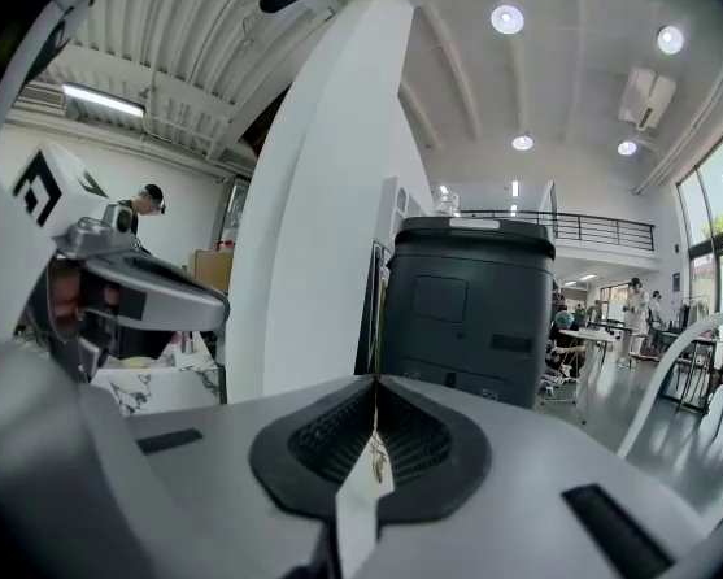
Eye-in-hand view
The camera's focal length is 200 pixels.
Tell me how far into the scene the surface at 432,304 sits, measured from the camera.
0.539 metres

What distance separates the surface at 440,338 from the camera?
0.520 metres

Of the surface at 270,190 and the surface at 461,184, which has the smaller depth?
The surface at 270,190

